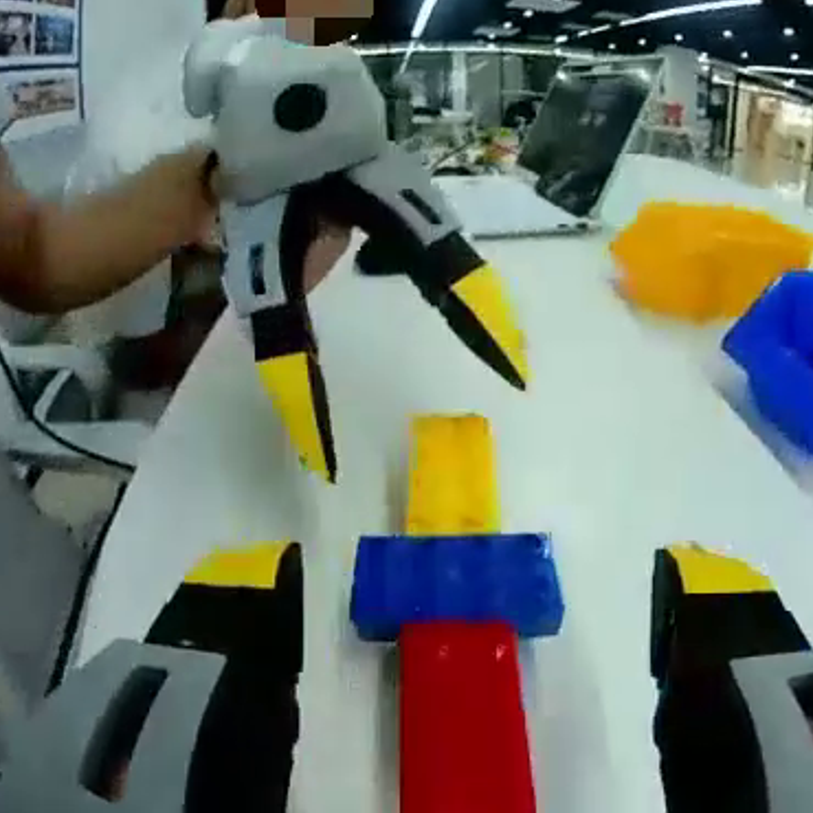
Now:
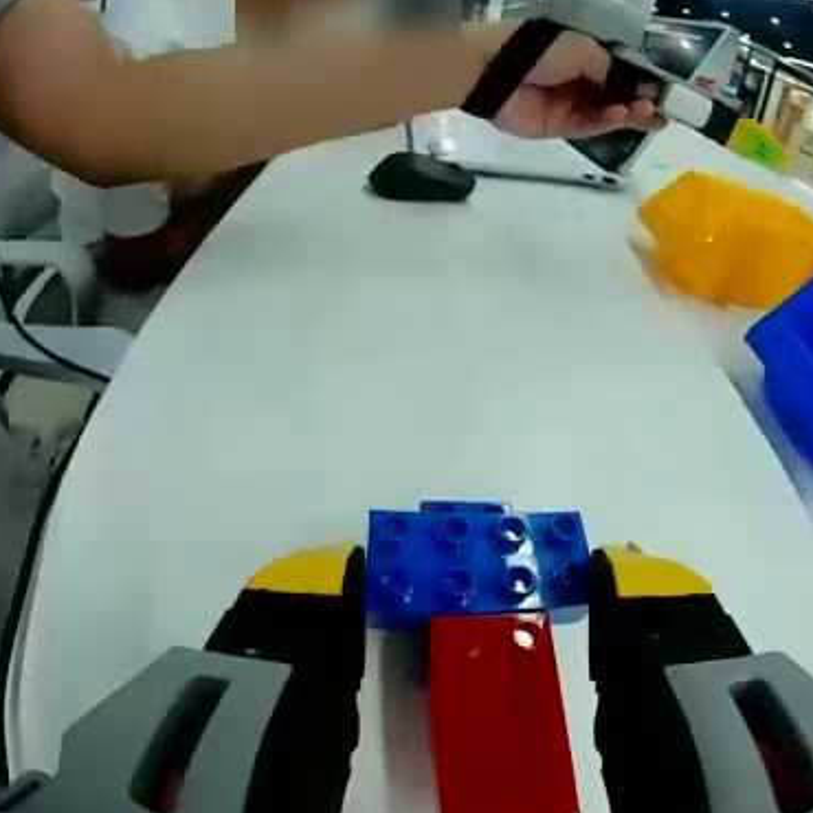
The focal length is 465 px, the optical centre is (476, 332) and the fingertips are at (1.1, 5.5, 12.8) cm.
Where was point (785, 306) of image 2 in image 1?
[756, 307]
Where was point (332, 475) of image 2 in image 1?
[344, 526]
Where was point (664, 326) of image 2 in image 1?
[645, 350]
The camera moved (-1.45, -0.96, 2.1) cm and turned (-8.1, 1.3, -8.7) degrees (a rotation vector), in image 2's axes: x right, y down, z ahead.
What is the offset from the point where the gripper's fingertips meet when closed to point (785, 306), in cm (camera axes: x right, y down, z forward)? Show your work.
In image 1: (756, 307)
Lens distortion: too large to triangulate
Depth by eye ≈ 24.3 cm
Right of the camera ≈ 19.3 cm
Down from the camera ≈ -1.7 cm
Offset = (right, down, depth) − fingertips = (19.3, -1.7, 24.3) − (1.1, 5.5, 12.8) = (18.2, -7.2, 11.5) cm
Is that point where the fingertips would close? no
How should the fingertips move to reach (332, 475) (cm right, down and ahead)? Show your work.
In image 1: (344, 526)
Lens distortion: too large to triangulate
Depth by eye ≈ 17.5 cm
Right of the camera ≈ -5.8 cm
Down from the camera ≈ 5.8 cm
Offset = (right, down, depth) − fingertips = (-5.8, 5.8, 17.5) − (1.1, 5.5, 12.8) = (-6.9, 0.3, 4.7) cm
Is that point where the fingertips would close? no
